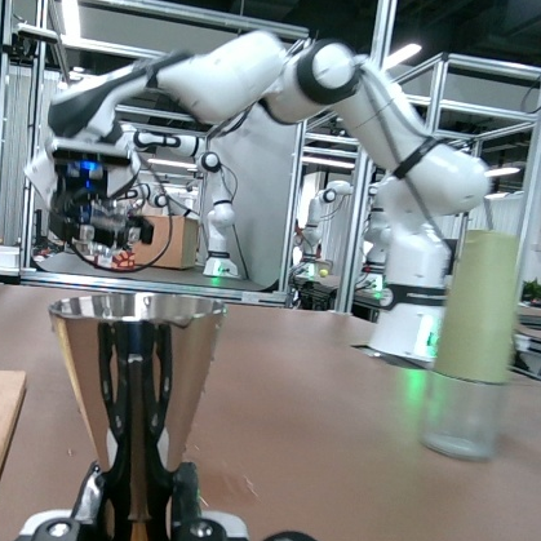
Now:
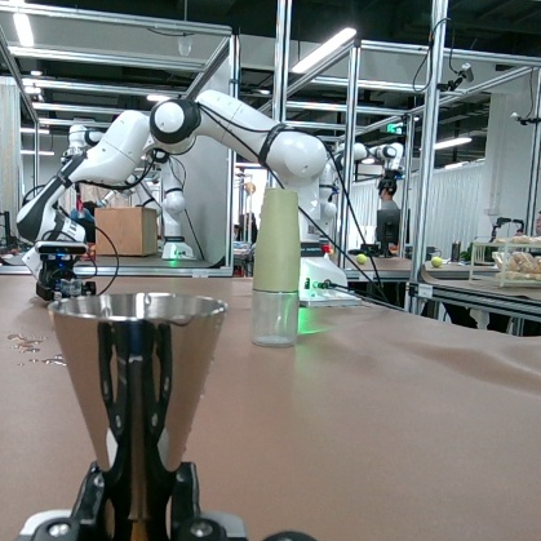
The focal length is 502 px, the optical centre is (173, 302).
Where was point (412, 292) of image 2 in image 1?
hidden
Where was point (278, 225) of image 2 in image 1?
[489, 287]
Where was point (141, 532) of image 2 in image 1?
moved
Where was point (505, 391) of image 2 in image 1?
out of view
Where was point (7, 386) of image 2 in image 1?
out of view
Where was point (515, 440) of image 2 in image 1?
out of view
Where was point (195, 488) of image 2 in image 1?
on the gripper
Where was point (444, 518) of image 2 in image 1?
out of view
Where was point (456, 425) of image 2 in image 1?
out of view
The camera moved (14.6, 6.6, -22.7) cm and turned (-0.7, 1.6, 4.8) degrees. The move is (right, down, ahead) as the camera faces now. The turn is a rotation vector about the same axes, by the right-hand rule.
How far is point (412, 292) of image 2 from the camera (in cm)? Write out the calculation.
Same point in image 1: hidden, so can't triangulate
Estimated depth ≈ 201.1 cm
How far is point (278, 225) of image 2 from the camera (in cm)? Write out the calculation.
Same point in image 1: (489, 287)
Lens distortion: small
Corrected for the turn = (489, 287) rotated by (0.7, -1.6, -4.8) degrees = (467, 256)
Disparity in x = 467 − 278 = 189 px
Pixels from centre = 467 − 173 = 294 px
Depth = (focal length × move right − pixels from centre × move ahead) ÷ disparity = (502 × 14.6 − 294 × (-22.7)) ÷ 189 = (7329.2 − (-6673.8)) ÷ 189 = 14003 ÷ 189 = 74.1 cm
